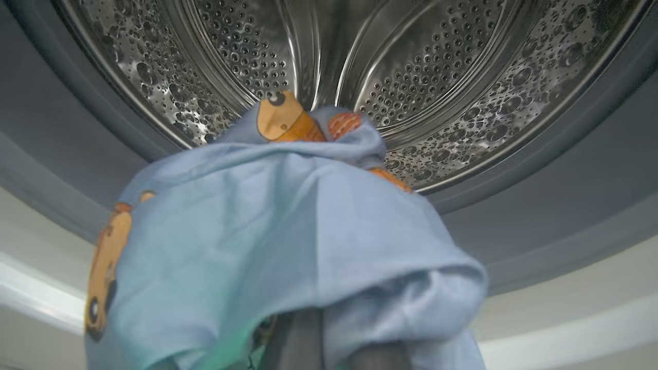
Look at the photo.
- From the camera, how far is point 411,94? Use centimeters. Roughly is fine.
- 39 centimetres.
- Where along the depth axis is point 373,108, counting from the camera? Use centimeters. Roughly is fine.
- 41 centimetres.
- What depth would a depth sensor at the camera report for point 553,352? Use centimeters. Roughly is fine.
- 13 centimetres.
- Tell me the distance between the camera and point 328,25. Use centimeters. Roughly is fine.
- 33 centimetres.
- Say the depth of point 604,330. Use centimeters. Roughly is fine.
- 12 centimetres.
- What is the Euclidean distance between point 606,310 and point 411,94? Use centimeters. Roughly is fine.
- 35 centimetres.
- Which sits further from the lens, point 606,310 or point 362,70?
- Point 362,70.
- How far off is point 553,352 from point 604,330? Use centimeters. Roughly is fine.
- 3 centimetres.
